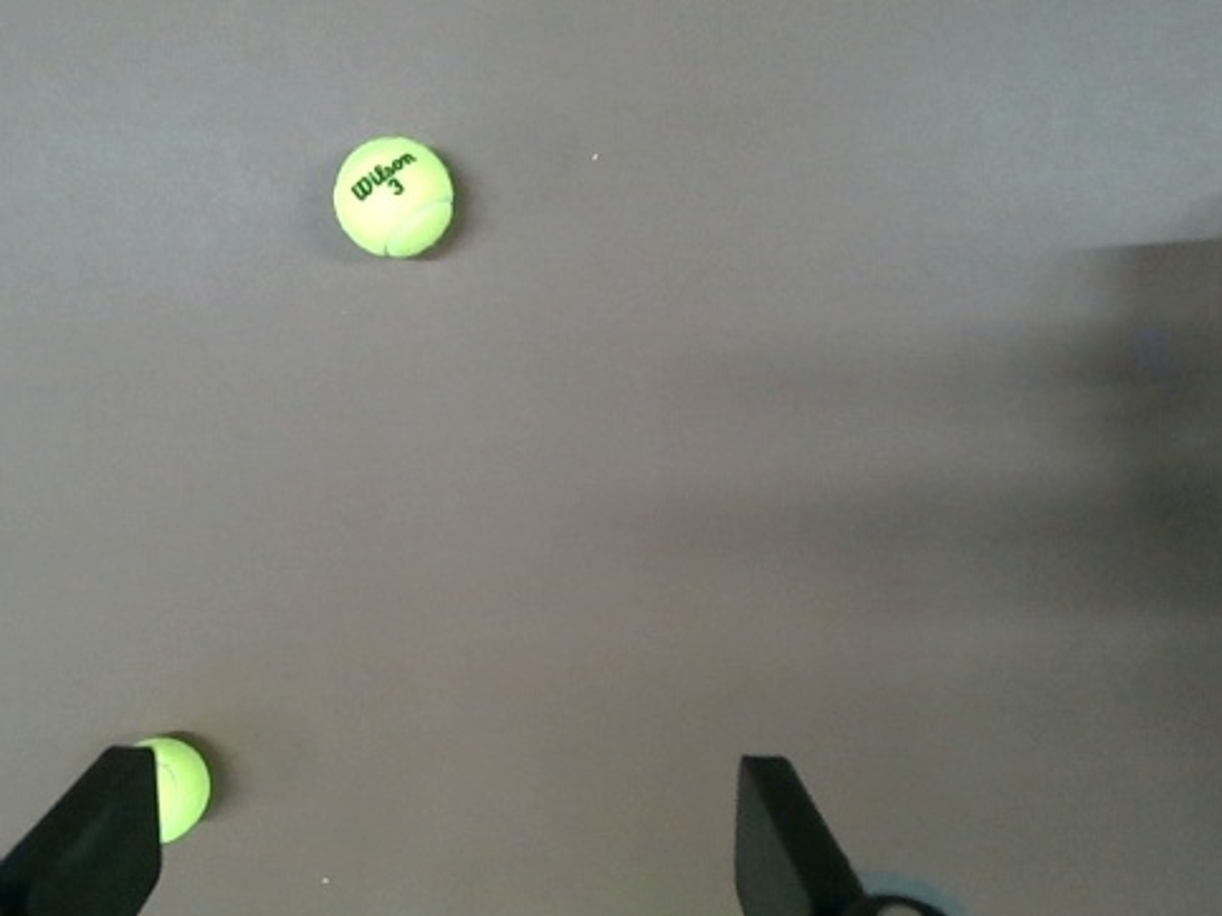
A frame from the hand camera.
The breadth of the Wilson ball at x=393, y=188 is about 6.6 centimetres.
